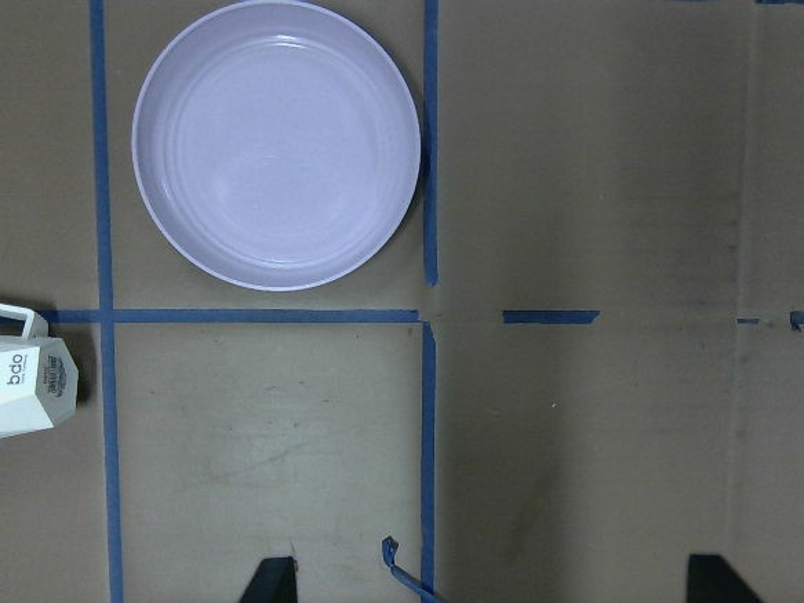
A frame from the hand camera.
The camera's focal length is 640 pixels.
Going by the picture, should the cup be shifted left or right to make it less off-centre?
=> right
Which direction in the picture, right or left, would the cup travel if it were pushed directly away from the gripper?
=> left
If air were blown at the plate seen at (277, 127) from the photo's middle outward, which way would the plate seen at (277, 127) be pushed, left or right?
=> left
